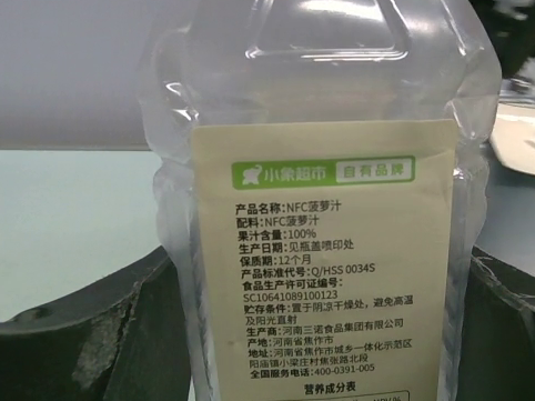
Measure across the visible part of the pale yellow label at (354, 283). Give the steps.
Physical span ≈ 5.3 cm
Edge pixels: (207, 283), (445, 283)
Apparent span = 445 - 207 = 238 px
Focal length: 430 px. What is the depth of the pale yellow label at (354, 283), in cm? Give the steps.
Depth = focal length × physical span / apparent span = 430 × 5.3 / 238 = 9.6 cm
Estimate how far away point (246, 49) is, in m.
0.090
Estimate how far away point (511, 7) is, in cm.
46.2
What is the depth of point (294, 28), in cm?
9.2
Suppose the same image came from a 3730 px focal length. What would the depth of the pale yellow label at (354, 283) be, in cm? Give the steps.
Depth = focal length × physical span / apparent span = 3730 × 5.3 / 238 = 83.1 cm
